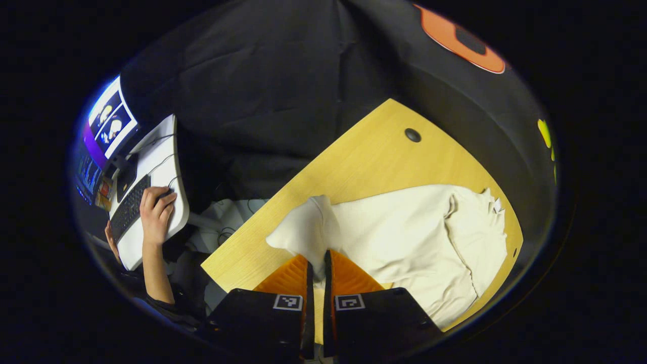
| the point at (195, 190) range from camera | 83.1 cm. |
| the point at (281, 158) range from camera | 96.6 cm. |
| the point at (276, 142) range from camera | 79.7 cm. |
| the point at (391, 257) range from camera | 23.8 cm. |
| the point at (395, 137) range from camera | 38.4 cm. |
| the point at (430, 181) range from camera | 32.3 cm. |
